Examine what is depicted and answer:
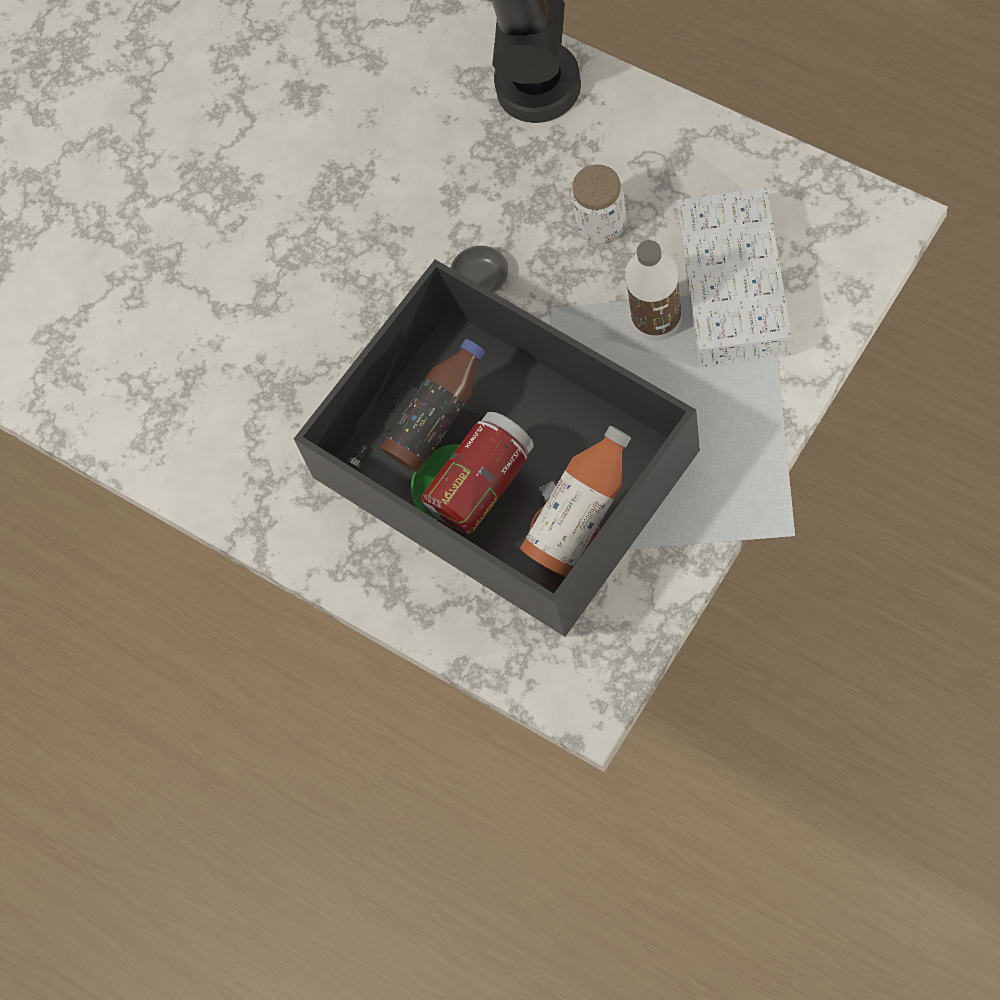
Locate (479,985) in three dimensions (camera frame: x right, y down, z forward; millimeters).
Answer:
(-33, 771, 3406)

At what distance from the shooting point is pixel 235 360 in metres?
2.86

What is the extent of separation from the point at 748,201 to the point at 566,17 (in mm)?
1444

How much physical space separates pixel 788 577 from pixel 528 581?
1.16 metres

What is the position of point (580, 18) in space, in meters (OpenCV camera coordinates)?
(0.155, -0.925, 4.117)

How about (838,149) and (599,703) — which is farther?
(838,149)

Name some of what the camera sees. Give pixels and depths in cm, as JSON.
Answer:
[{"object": "box", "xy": [734, 277], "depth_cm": 275.4}]

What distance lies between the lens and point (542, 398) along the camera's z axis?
2775mm

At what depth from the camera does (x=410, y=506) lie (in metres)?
2.61

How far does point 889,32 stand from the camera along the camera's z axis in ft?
13.19

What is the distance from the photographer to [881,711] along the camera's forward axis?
3.50m

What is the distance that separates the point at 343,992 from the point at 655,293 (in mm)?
1362

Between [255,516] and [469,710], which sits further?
[469,710]

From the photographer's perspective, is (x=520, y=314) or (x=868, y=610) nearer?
(x=520, y=314)

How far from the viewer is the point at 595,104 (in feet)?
9.67

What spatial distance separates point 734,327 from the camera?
8.943ft

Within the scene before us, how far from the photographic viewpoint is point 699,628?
11.804 ft

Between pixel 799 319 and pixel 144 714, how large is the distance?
1458 millimetres
